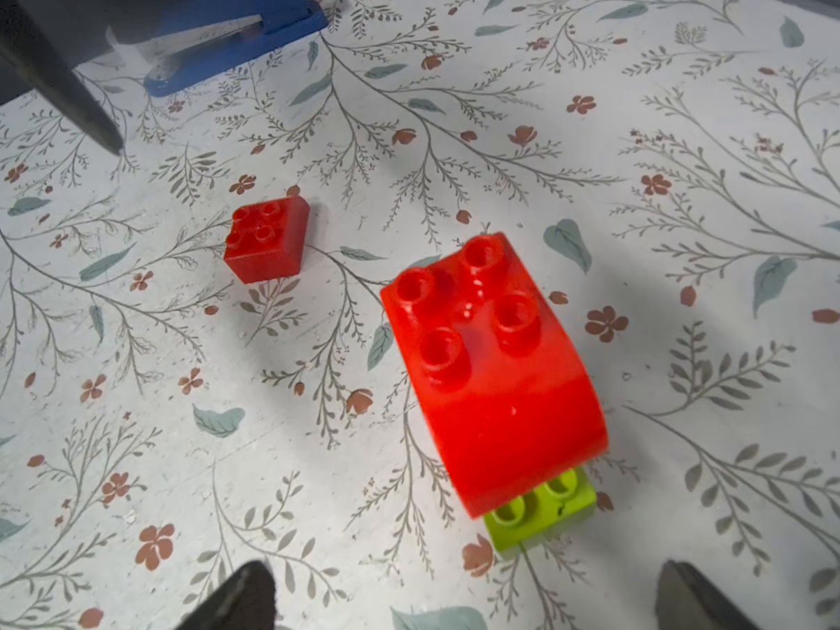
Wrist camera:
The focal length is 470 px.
Input: How far to the side of the end effector does the lime green brick lie? Tell me briefly.
Output: Approximately 2.3 centimetres to the right.
Input: Tell me the distance from the viewpoint to the lime green brick. Tell me briefly.
Output: Roughly 12.9 centimetres.
